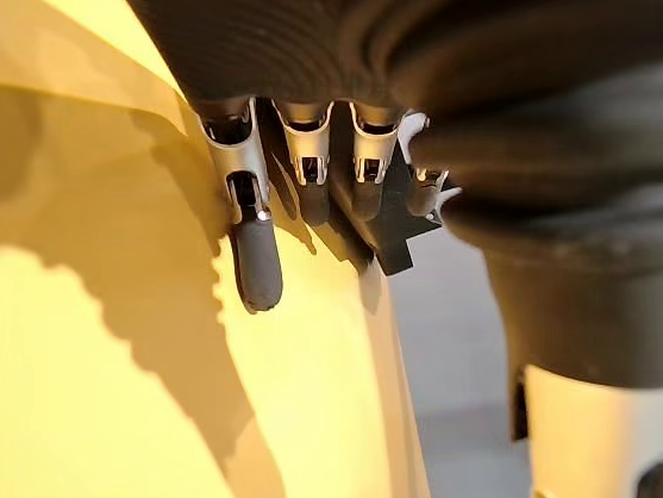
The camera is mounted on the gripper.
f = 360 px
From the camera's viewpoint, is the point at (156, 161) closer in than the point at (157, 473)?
nope
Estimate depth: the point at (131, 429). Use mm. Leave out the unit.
64
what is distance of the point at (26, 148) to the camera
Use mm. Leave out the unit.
62
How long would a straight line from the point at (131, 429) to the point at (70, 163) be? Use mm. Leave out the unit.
50
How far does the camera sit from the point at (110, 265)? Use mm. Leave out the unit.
71
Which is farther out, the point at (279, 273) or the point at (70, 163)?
point at (279, 273)
